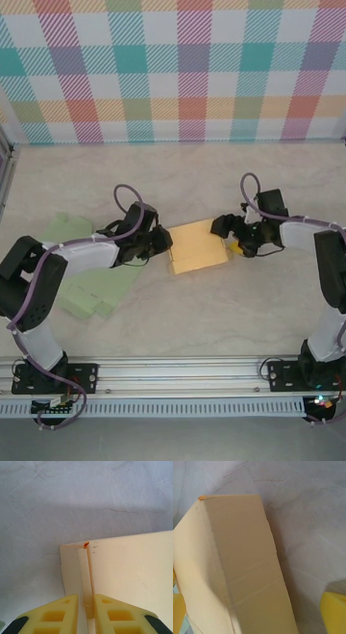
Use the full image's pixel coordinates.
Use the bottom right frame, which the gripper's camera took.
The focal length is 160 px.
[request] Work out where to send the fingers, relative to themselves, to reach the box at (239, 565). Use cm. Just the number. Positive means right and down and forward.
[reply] [-0.7, -2.4, 0.2]
